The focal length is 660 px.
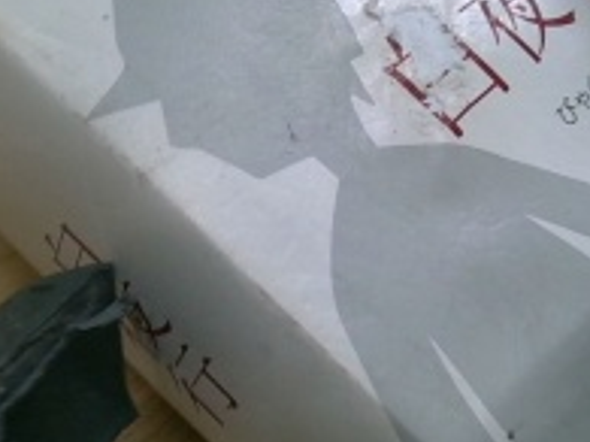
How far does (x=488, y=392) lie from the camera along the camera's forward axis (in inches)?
3.27

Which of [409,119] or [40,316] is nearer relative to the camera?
[40,316]

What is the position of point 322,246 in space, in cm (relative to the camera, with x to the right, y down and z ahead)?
(0.4, 0.4, 8.8)

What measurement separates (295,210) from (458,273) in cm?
2.4

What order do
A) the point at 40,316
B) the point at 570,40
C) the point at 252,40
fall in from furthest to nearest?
the point at 570,40 > the point at 252,40 > the point at 40,316

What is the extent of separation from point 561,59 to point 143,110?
0.249ft

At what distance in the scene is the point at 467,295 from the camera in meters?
0.089

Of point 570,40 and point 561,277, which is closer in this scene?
point 561,277

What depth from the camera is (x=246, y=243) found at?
0.085m

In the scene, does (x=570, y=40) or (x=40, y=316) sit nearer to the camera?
(x=40, y=316)

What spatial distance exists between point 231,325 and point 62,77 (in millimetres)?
40

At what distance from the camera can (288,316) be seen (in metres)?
0.083

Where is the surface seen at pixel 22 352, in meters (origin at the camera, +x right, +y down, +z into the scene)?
(-0.028, 0.014, 0.068)

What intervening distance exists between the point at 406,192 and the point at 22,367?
55 mm

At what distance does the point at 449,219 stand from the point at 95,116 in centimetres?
5.0

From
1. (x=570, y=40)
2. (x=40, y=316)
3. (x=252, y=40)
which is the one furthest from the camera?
(x=570, y=40)

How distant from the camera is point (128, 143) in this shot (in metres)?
0.088

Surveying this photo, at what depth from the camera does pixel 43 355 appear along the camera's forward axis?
0.232 ft

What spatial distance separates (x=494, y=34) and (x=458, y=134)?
2.5cm

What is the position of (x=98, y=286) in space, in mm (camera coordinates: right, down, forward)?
(-25, 8, 86)

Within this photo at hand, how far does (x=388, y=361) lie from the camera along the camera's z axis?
0.270 feet

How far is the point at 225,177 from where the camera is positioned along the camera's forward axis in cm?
8.9

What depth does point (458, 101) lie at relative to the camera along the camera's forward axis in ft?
0.342
